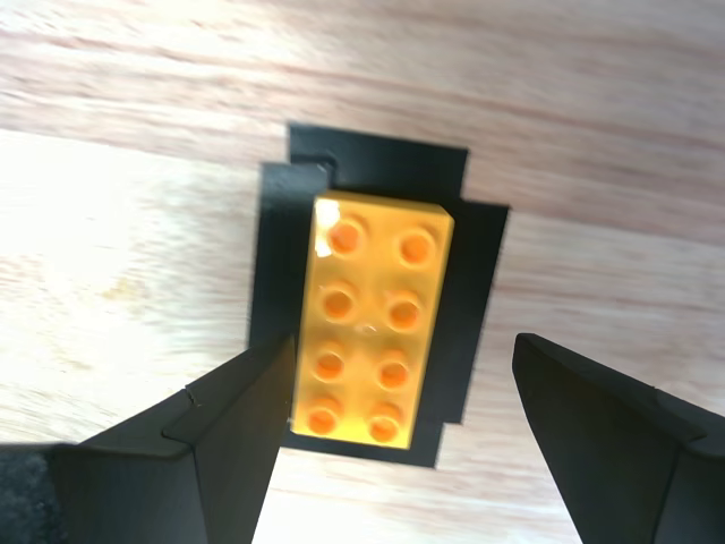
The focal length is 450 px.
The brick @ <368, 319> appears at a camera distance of 11.2 centimeters.
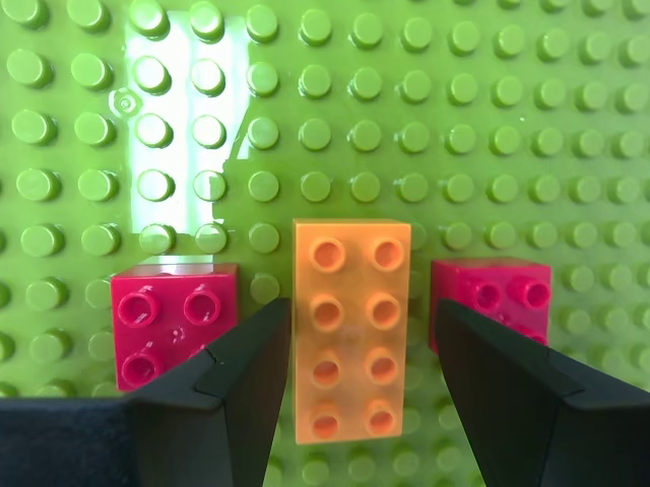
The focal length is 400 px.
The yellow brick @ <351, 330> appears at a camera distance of 11.3 centimeters.
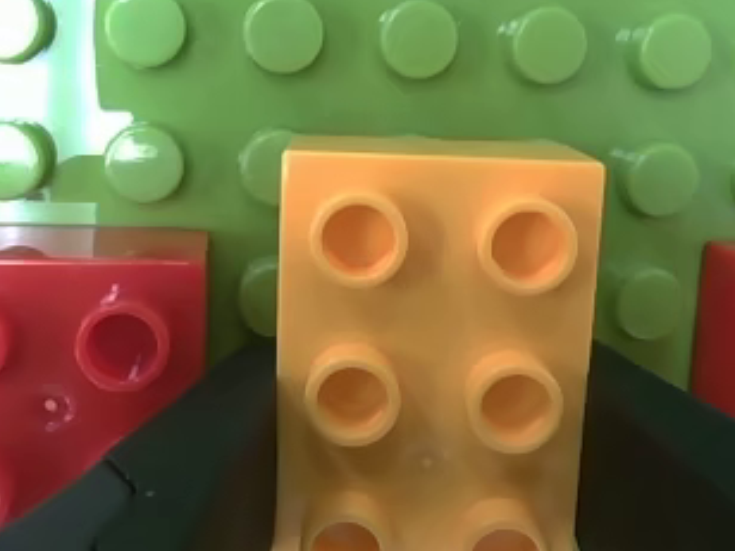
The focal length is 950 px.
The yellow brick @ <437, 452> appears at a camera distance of 10.0 centimeters.
